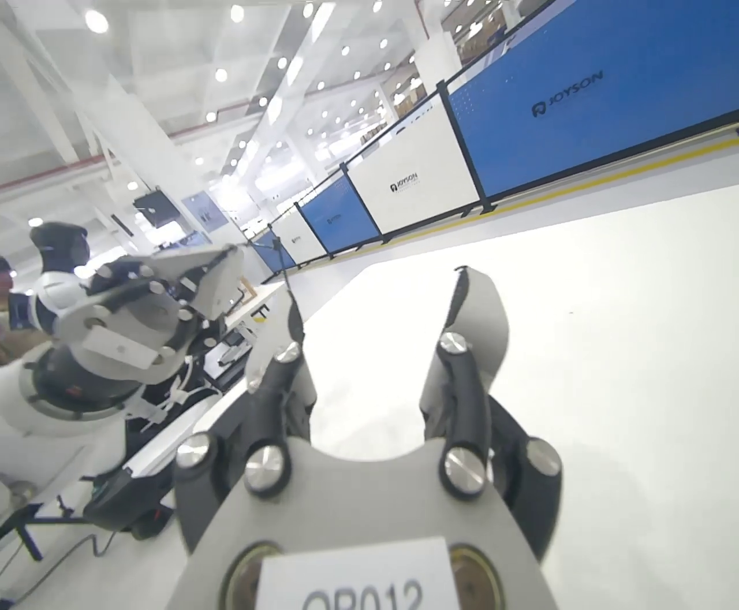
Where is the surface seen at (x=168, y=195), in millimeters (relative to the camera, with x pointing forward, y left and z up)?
(4310, 3436, 1647)

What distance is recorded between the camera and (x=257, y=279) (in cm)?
509.2

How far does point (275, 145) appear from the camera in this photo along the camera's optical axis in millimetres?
6332

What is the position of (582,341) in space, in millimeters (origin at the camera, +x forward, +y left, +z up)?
(242, -194, -44)

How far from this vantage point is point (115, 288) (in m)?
0.167

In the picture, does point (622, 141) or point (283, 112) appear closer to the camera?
point (622, 141)

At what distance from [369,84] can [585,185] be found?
6461 mm

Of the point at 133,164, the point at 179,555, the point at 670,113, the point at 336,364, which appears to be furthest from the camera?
the point at 133,164

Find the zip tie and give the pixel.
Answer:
(283, 270)

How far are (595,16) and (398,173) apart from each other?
1647 millimetres

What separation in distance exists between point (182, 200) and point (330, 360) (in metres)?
5.377

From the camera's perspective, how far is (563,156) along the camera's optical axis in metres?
1.932

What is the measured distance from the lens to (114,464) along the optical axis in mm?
1318

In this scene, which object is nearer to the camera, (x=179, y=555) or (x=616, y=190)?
(x=179, y=555)

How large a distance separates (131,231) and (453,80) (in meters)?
6.451

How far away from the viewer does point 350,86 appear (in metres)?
6.183

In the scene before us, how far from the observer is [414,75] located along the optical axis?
6.657 metres

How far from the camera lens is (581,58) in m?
1.574
